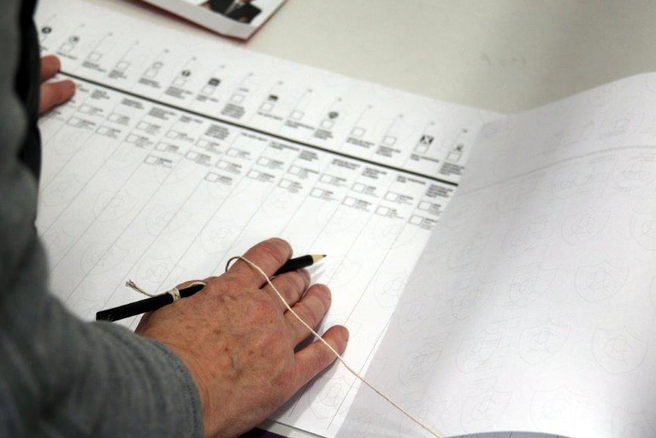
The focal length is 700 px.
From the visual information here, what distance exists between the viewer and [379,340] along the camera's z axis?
64 centimetres

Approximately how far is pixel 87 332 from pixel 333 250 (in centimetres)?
35

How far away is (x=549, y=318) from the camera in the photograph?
1.84 feet

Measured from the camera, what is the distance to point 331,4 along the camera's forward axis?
98 centimetres

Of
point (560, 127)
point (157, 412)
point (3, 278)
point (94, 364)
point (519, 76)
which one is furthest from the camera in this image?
point (519, 76)

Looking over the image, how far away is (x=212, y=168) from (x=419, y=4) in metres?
0.39

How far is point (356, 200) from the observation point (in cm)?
76

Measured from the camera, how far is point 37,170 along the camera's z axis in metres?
0.49

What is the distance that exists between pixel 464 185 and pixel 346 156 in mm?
137

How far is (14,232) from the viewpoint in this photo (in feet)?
0.97

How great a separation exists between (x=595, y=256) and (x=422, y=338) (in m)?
0.16

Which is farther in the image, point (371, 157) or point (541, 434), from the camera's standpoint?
point (371, 157)

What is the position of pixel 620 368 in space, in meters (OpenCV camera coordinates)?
(0.21, 0.11, 0.51)

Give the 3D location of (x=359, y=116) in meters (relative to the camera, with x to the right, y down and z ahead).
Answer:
(0.04, -0.12, 0.84)

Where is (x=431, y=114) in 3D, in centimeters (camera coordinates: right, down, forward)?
(12, -12, 84)

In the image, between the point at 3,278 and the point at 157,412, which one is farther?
the point at 157,412

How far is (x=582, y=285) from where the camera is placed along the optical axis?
564 millimetres

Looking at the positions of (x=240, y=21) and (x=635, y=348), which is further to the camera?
(x=240, y=21)

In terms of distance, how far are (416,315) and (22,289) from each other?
405 millimetres

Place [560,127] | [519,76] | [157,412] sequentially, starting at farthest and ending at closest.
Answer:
[519,76], [560,127], [157,412]

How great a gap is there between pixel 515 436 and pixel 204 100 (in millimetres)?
543

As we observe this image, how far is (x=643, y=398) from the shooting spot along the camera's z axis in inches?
19.7

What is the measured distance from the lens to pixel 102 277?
2.29 ft
